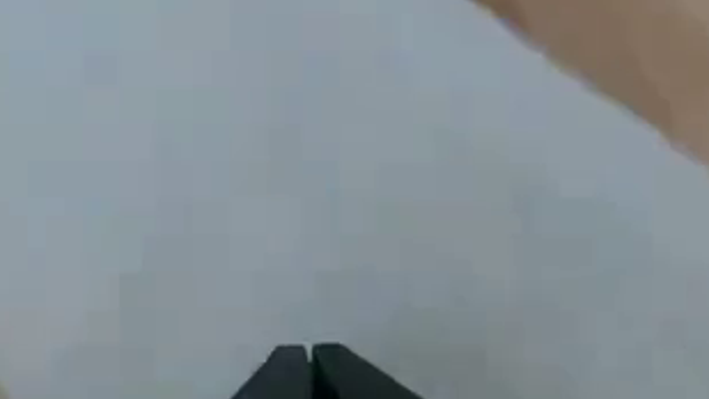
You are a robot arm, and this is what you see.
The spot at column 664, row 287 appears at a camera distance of 13.6 cm.
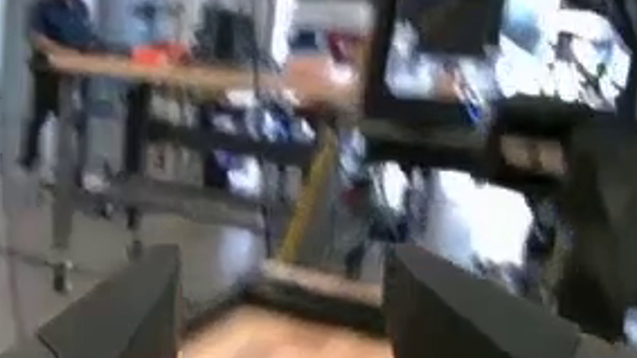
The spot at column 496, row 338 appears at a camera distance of 7.7 cm.
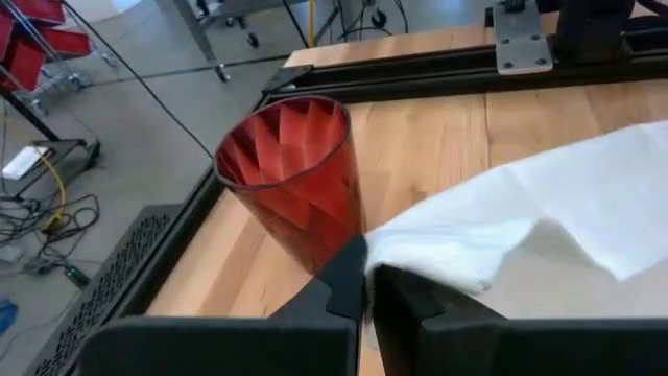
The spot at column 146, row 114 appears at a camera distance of 280.5 cm.
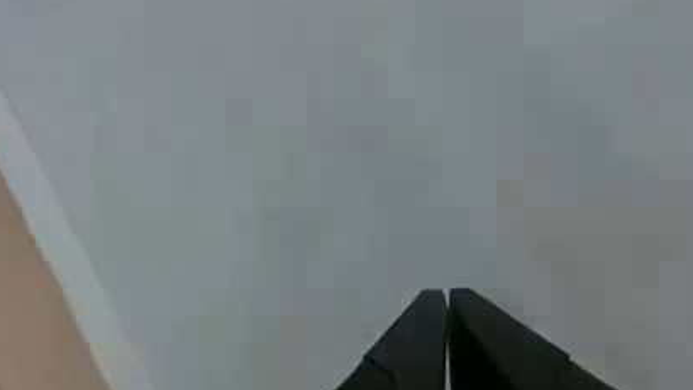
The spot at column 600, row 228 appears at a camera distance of 11.2 cm.
